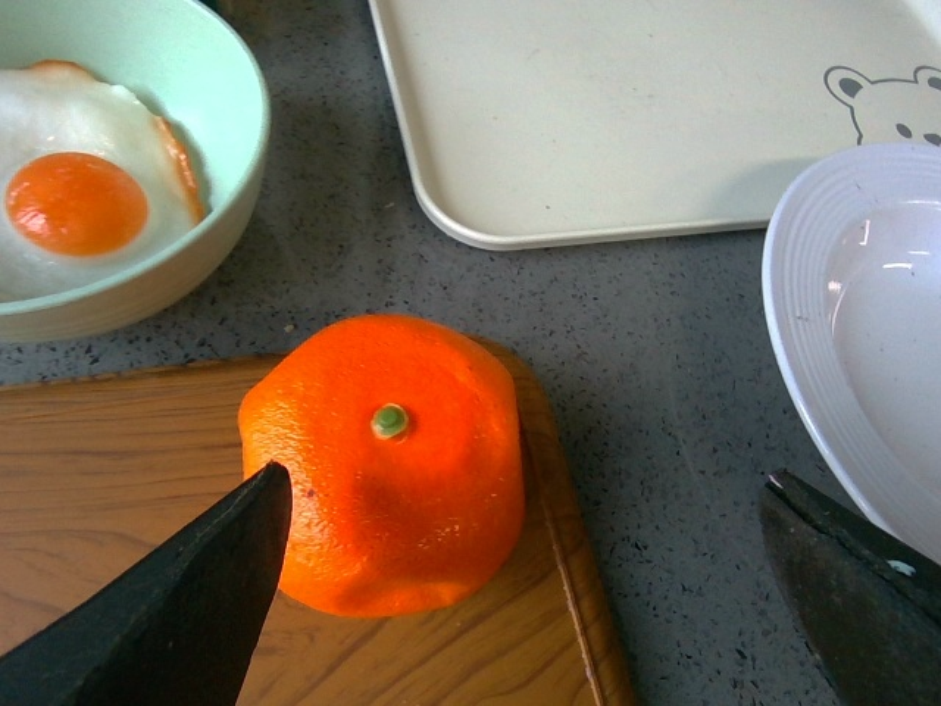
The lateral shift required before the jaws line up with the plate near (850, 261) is 6.1 in right.
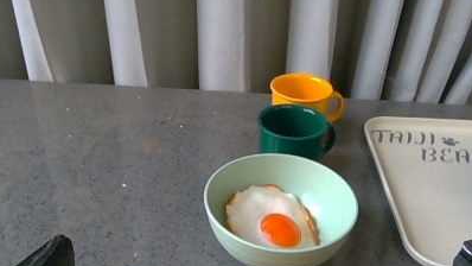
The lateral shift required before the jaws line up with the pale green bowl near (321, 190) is 3.5 in right.
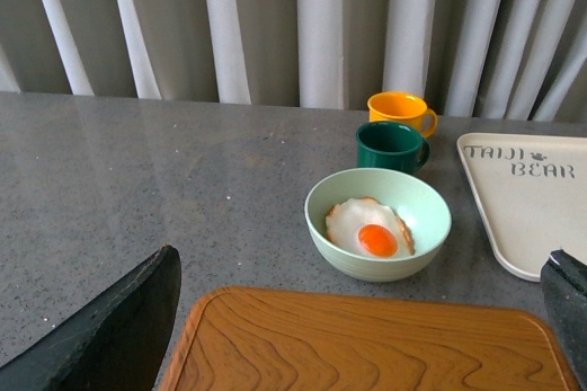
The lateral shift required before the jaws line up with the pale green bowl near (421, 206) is 3.7 in right.
